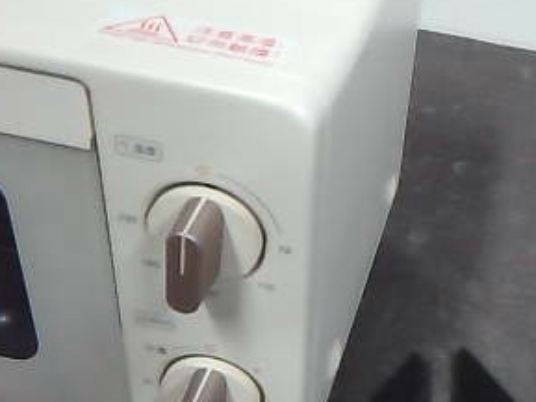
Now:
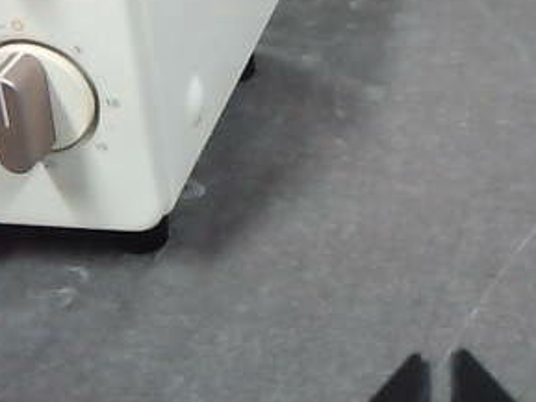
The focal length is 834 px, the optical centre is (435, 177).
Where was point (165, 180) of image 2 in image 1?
out of view
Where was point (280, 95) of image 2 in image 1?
[388, 286]
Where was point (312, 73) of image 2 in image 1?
[418, 258]
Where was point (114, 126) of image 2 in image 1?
out of view
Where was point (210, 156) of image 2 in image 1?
hidden
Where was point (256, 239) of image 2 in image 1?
out of view
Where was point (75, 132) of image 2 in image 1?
out of view
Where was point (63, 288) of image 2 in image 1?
out of view
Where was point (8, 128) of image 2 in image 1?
out of view
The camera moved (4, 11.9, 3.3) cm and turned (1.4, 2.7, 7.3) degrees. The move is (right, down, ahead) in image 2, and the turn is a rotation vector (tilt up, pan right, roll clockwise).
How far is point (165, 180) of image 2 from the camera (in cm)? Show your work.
Same point in image 1: out of view, so can't triangulate
Depth by eye ≈ 28.3 cm
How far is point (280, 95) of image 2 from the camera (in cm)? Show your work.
Same point in image 1: (388, 286)
Lens distortion: small
With the camera's turn undone = (388, 286) rotated by (-1.4, -2.7, -7.3) degrees = (364, 315)
Parallax in y = 315 − 95 = 220 px
Pixels from centre = 315 − 177 = 138 px
Depth = (focal length × move down − pixels from centre × move ahead) ÷ parallax = (834 × 11.9 − 138 × 3.3) ÷ 220 = (9924.6 − 455.4) ÷ 220 = 9469.2 ÷ 220 = 43.0 cm
